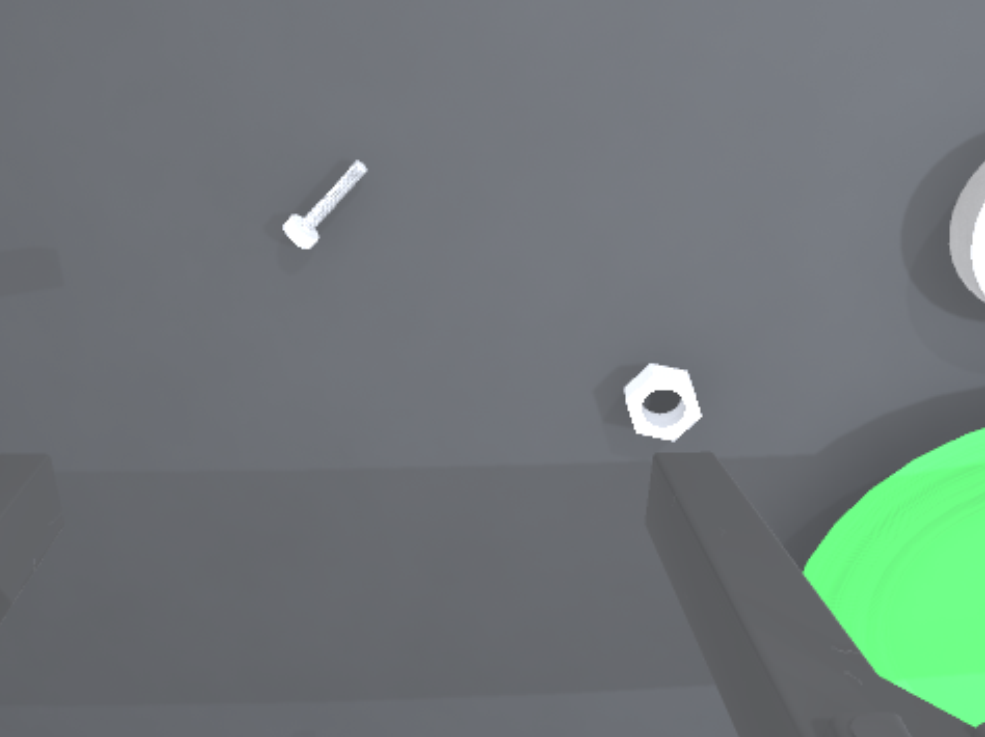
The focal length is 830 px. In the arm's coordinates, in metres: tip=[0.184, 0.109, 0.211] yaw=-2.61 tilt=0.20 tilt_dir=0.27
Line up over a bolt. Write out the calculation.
Bolt: at (306, 225)
Going straight down, the gripper lands at: (490, 222)
Gap right in the picture: about -0.073 m
Gap up in the picture: about -0.001 m
Picture right, in the arm's axes = (cos(yaw), sin(yaw)) = (cos(-2.61), sin(-2.61)) = (-0.862, -0.507)
Picture up, in the arm's axes = (-sin(yaw), cos(yaw)) = (0.507, -0.862)
Move = gap right * picture right + gap up * picture up = -0.073 * (-0.862, -0.507) + (-0.001) * (0.507, -0.862) = (0.062, 0.038) m
Goal = tip + move = (0.184, 0.109) + (0.062, 0.038) = (0.246, 0.147) m
Length of the move = sqrt(0.062^2 + 0.038^2) = 0.073 m
Lined up before the move (within 0.02 m)? 0.073 >= 0.02, so no
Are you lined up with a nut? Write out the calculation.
Nut: at (670, 420)
Going straight down, the gripper lands at: (490, 222)
Gap right in the picture: about 0.075 m
Gap up in the picture: about -0.077 m
Picture right, in the arm's axes = (cos(yaw), sin(yaw)) = (cos(-2.61), sin(-2.61)) = (-0.862, -0.507)
Picture up, in the arm's axes = (-sin(yaw), cos(yaw)) = (0.507, -0.862)
Move = gap right * picture right + gap up * picture up = 0.075 * (-0.862, -0.507) + (-0.077) * (0.507, -0.862) = (-0.104, 0.028) m
Goal = tip + move = (0.184, 0.109) + (-0.104, 0.028) = (0.080, 0.137) m
Length of the move = sqrt((-0.104)^2 + 0.028^2) = 0.108 m
Lined up (within 0.02 m)? 0.108 >= 0.02, so no
